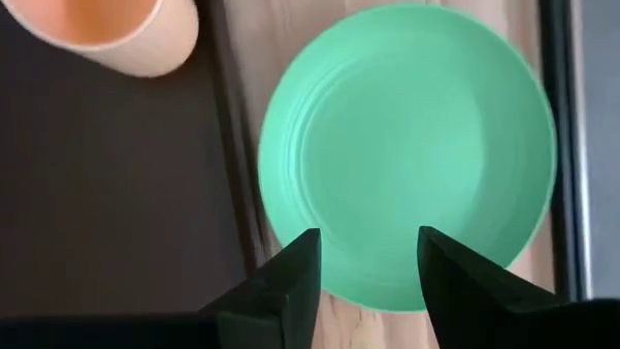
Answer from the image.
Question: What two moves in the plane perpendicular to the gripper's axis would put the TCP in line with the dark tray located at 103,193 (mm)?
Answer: 199 mm to the left, 46 mm down

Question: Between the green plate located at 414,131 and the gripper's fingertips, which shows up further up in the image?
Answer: the green plate located at 414,131

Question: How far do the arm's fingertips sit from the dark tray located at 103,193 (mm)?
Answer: ~254 mm

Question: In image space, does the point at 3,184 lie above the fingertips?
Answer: yes

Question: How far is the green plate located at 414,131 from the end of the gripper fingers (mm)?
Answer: ~211 mm

